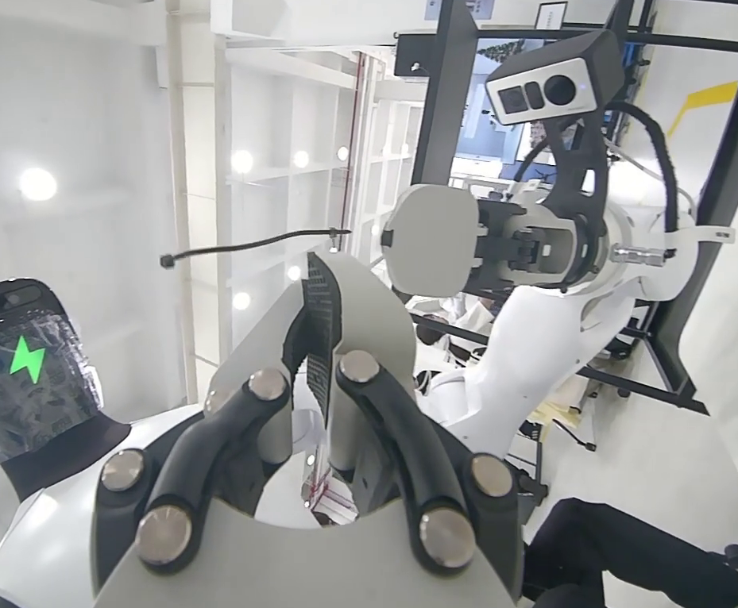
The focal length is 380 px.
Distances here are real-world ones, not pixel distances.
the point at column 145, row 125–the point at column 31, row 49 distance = 0.94 m
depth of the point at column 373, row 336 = 0.10 m
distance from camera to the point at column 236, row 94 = 3.19 m
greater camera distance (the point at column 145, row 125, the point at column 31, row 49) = The point at column 145, row 125
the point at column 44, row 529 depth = 0.31 m
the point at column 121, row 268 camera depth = 3.12 m
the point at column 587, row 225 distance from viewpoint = 0.26 m
